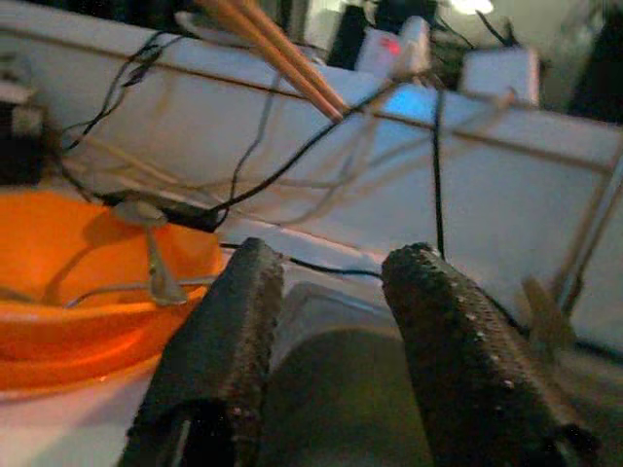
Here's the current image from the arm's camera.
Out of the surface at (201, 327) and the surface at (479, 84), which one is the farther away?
the surface at (479, 84)
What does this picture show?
Two dark, rough-textured gripper fingers reach over a cluttered surface with an orange container holding metal cutlery, with black cables running along a pale wall behind.
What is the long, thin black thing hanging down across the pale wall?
It is a cable.
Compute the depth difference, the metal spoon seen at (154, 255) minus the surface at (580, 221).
-161 millimetres
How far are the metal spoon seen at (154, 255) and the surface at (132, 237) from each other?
92 millimetres
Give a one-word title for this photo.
Clutter
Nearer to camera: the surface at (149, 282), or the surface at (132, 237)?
the surface at (149, 282)
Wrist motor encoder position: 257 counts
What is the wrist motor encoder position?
The wrist motor encoder position is 257 counts.
